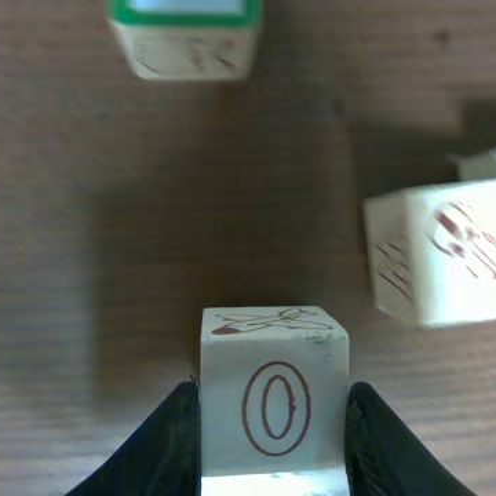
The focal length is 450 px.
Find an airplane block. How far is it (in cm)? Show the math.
Pixel: (188, 39)
Edges: (119, 40), (255, 40)
Apparent span = 255 - 119 = 136 px
Real span ≈ 2.9 cm
Distance = focal length * real span / apparent span = 450 * 2.9 / 136 = 9.6 cm
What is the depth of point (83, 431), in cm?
11.7
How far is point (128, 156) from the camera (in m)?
0.118
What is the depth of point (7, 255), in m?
0.114
